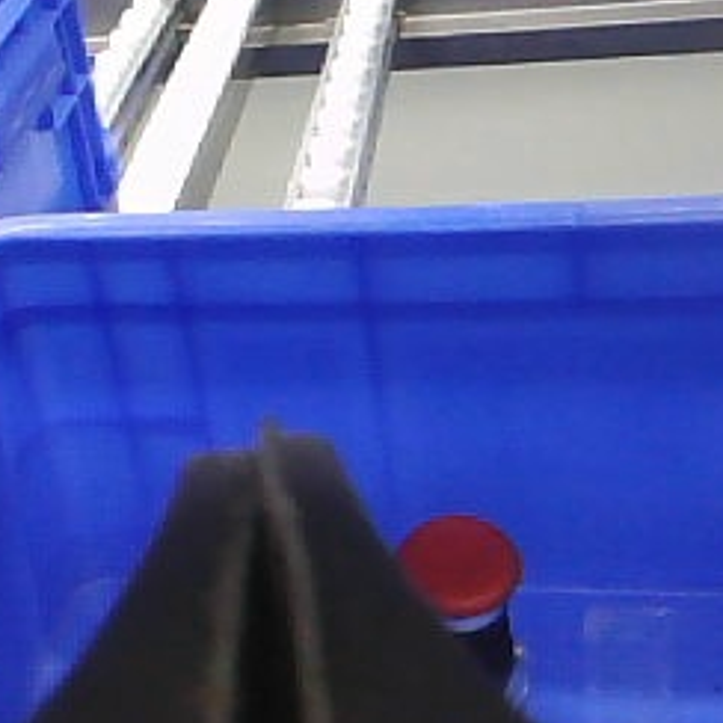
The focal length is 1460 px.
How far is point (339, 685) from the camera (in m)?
0.079
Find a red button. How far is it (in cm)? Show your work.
Position in the image: (460, 561)
Endpoints: (424, 525), (501, 602)
Size in the image = √((501 − 424)² + (602 − 525)²) = 109 px
Actual size ≈ 3.5 cm
Depth = focal length × actual size ÷ size in the image = 1460 × 3.5 ÷ 109 = 46.9 cm
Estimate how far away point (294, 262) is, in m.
0.485
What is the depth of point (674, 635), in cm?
51.3
